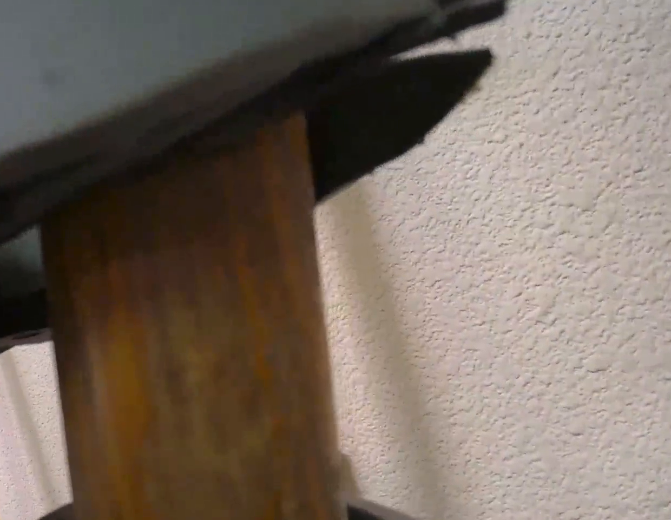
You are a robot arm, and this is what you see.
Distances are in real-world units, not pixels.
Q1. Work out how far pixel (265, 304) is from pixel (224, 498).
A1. 2.5 centimeters.

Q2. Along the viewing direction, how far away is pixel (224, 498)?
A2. 6.2 centimeters.

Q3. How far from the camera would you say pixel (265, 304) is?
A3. 6.6 centimeters.

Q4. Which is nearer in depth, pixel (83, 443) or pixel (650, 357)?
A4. Pixel (83, 443).

